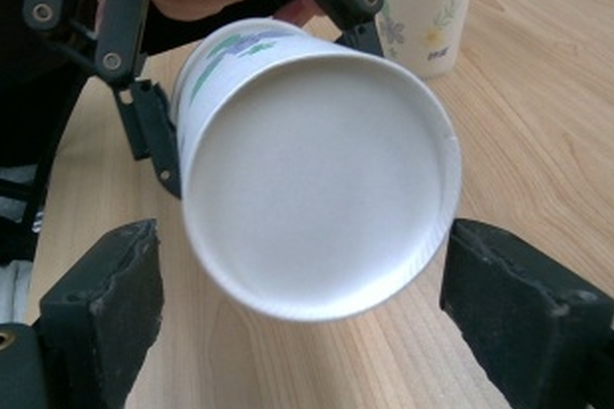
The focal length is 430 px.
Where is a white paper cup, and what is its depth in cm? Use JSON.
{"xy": [318, 143], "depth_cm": 8.5}
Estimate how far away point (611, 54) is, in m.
0.297
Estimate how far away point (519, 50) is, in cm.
32.3
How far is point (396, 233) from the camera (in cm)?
9.3
